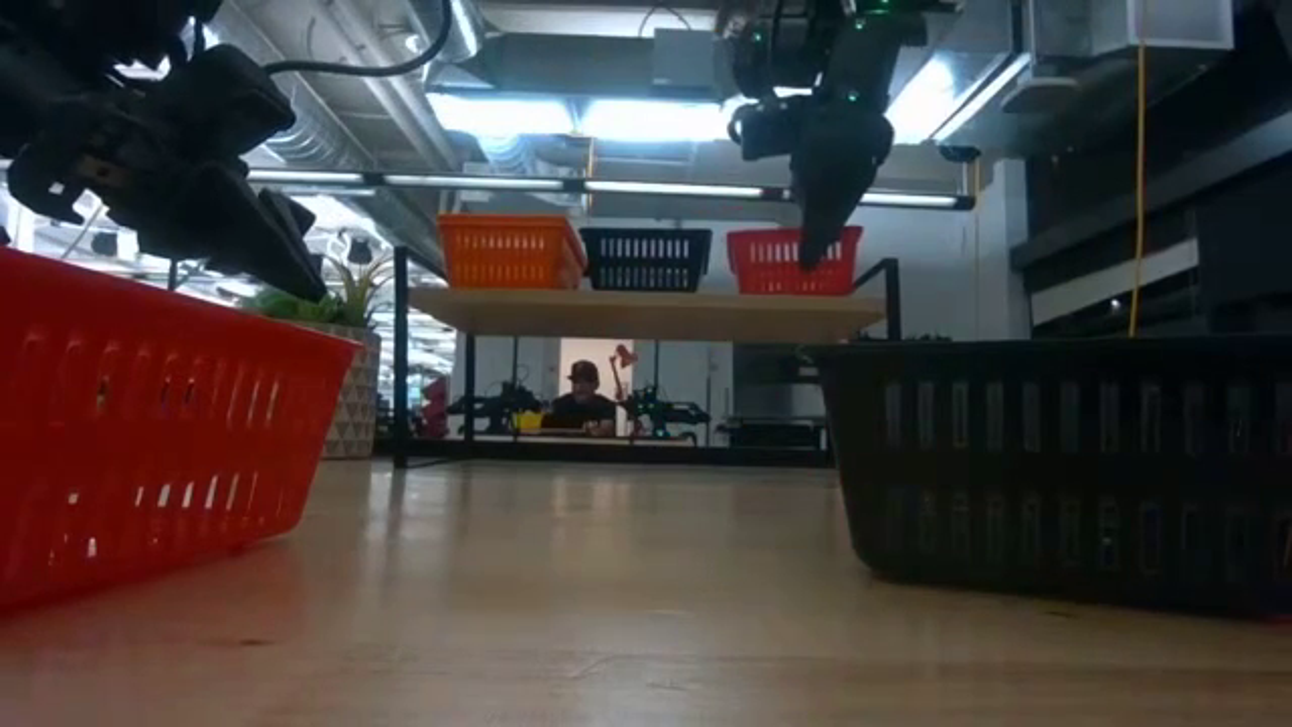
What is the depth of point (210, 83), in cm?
35.2
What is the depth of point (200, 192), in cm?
34.2
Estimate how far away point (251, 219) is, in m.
0.354
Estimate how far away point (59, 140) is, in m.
0.280
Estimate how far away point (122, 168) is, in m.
0.310
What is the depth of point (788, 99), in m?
0.512
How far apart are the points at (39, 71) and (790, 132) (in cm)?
47.4
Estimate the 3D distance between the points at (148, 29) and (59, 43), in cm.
5.0
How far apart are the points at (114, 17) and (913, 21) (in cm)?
52.7
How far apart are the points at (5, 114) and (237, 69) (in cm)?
12.6
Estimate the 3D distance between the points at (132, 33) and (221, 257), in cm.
13.6
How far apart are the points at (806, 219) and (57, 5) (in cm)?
48.4
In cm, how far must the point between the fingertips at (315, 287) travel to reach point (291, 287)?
1.3
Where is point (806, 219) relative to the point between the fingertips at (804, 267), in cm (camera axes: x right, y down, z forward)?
-0.1, -3.7, -1.3
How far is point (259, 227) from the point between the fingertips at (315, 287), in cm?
4.2
